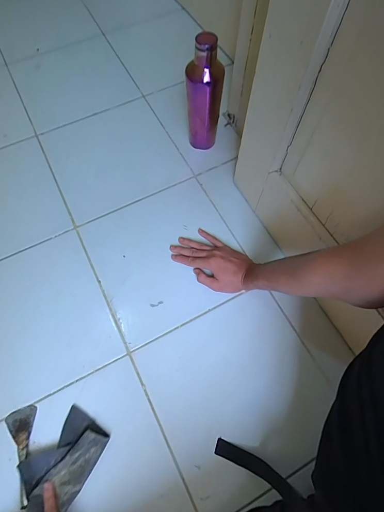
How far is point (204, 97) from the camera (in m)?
0.639
